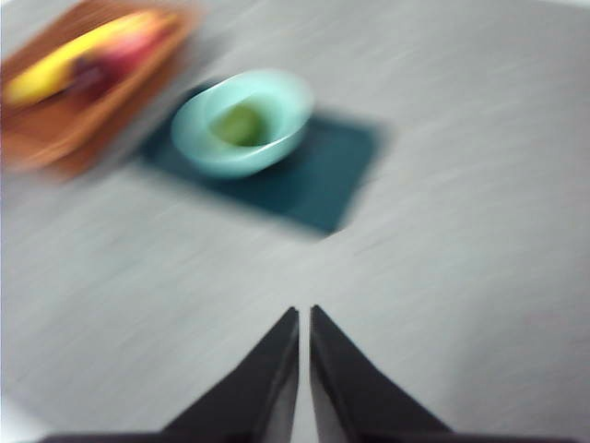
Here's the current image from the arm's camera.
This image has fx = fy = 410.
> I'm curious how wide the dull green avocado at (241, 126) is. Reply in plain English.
It's about 0.050 meters across.
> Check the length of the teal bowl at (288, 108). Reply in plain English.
It comes to about 0.183 meters.
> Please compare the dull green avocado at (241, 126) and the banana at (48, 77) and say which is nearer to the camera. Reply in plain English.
The dull green avocado, I think.
